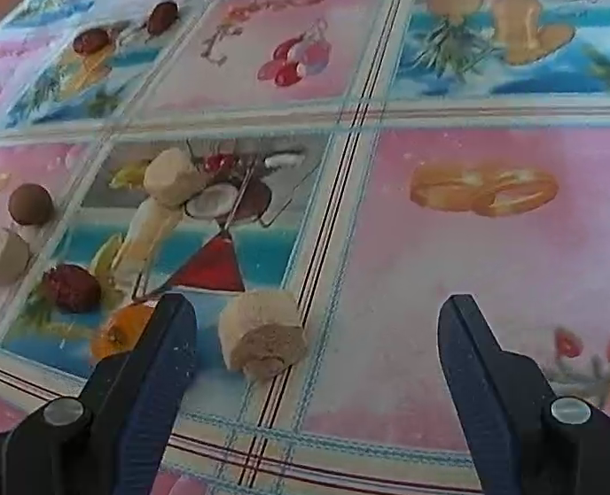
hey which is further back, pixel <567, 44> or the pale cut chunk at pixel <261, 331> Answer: pixel <567, 44>
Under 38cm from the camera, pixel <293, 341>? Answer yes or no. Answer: yes
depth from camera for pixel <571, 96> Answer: 20.2cm
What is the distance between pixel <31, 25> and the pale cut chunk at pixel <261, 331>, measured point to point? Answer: 46.4cm
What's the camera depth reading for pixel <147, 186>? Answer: 23.1cm
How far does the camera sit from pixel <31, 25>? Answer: 46.0cm
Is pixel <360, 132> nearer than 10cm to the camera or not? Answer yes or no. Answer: no
